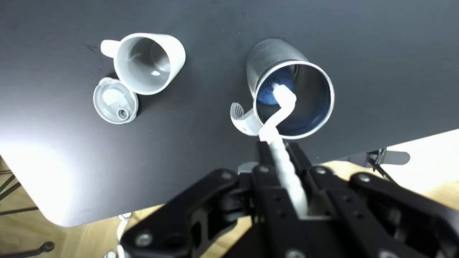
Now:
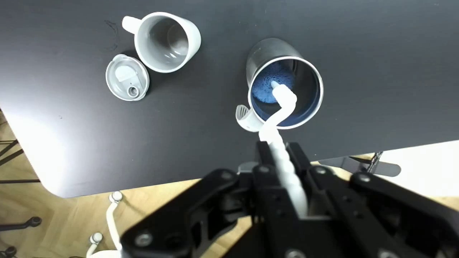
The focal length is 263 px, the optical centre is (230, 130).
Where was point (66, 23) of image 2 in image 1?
[47, 52]
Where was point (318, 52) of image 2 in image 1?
[309, 52]
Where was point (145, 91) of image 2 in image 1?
[135, 113]
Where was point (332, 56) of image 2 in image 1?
[324, 54]
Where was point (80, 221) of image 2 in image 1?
[93, 241]
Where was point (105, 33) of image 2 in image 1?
[88, 58]
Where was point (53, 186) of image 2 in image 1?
[57, 217]
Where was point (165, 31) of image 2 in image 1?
[147, 50]
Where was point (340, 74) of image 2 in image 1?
[334, 72]
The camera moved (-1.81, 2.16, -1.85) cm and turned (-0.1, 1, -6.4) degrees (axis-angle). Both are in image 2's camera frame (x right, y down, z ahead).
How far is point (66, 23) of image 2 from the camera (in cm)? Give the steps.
Match in image 1: (47, 52)
Lens distortion: small
With the camera's turn undone = (47, 52) rotated by (0.1, -1, 6.4) degrees = (50, 30)
Disparity in x = 50 - 66 = -16 px
Pixels from centre = 50 - 230 = -180 px
Depth = (focal length * move right - pixels from centre * move ahead) / disparity = (263 * (-1.81) - (-180) * (-1.85)) / (-16) = (-476.03 - 333) / (-16) = -809.03 / (-16) = 50.6 cm
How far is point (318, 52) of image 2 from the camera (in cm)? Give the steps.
Match in image 1: (309, 52)
Lens distortion: small
With the camera's turn undone = (309, 52) rotated by (0.1, -1, 6.4) degrees = (312, 61)
Disparity in y = 61 - 52 = 9 px, too small to triangulate
Depth by eye ≈ 50.1 cm
